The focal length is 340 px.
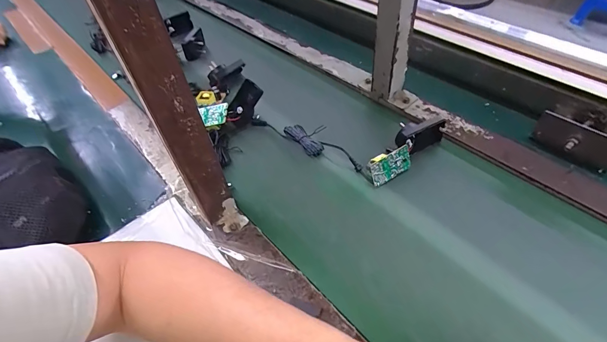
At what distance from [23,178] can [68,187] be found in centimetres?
4.9

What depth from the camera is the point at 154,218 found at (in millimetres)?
448

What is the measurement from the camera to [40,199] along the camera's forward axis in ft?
1.390

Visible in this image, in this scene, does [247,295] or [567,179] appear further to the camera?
[567,179]

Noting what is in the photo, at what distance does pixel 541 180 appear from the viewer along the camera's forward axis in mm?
450

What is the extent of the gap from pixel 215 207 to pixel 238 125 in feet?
0.621

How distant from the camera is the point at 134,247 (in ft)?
1.083

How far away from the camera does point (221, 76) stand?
0.644 m

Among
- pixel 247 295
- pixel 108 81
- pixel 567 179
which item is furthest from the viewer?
pixel 108 81

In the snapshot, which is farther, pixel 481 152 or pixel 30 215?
pixel 481 152

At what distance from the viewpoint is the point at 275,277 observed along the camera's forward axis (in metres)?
0.383

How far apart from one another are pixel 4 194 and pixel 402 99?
0.572 meters

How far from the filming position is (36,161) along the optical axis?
46.0 cm

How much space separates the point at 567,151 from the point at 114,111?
2.374 ft

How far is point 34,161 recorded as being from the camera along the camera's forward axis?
462mm

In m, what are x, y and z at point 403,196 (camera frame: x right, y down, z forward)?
(0.138, 0.036, 0.473)

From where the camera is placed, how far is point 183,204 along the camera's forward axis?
18.31 inches

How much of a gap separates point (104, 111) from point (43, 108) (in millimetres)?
289

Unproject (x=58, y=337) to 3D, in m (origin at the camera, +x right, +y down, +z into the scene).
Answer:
(-0.169, 0.114, 0.236)

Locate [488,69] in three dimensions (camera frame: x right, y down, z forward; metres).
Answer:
(0.307, -0.167, 0.568)

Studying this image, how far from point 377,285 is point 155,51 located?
1.067 ft

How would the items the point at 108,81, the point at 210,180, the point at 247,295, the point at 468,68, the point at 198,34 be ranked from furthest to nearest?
the point at 108,81 > the point at 198,34 > the point at 468,68 > the point at 210,180 > the point at 247,295

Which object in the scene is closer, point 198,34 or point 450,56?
point 450,56
